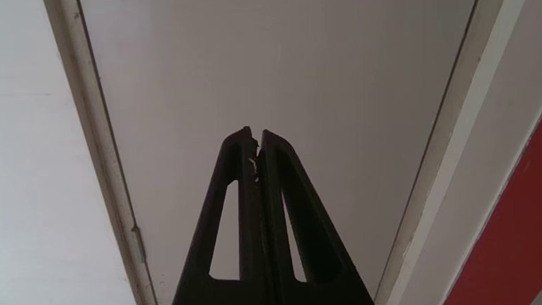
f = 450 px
Distance of the surface at <277, 103> relative to the surface at <87, 195>? A rough figure will do.
52 cm
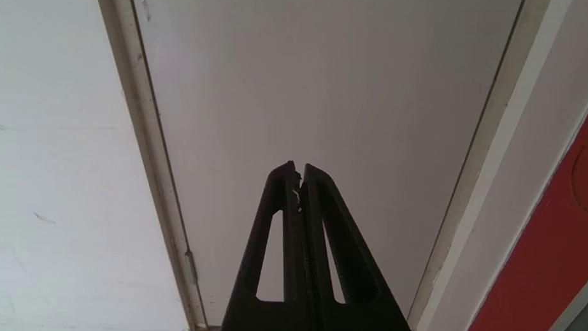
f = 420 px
Distance of the surface at <124, 11> relative to the surface at <563, 208>? A rough figure will do.
101 cm
